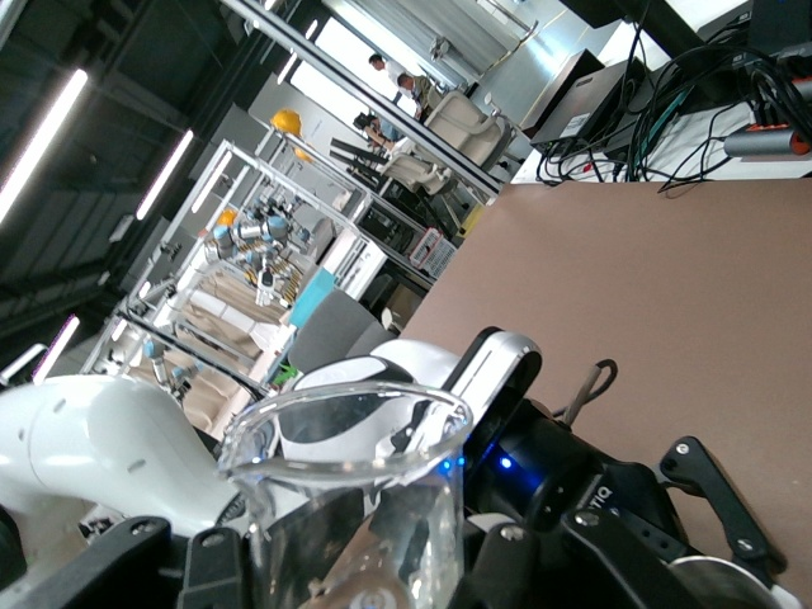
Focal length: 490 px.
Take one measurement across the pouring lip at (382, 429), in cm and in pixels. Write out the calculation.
Real span ≈ 5.8 cm
Edges: (225, 439), (472, 424)
Span in pixels = sqrt((472 - 225)^2 + (439 - 424)^2) = 247 px
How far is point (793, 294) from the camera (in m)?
0.44
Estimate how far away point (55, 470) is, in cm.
33.7
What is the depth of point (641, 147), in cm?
75.8
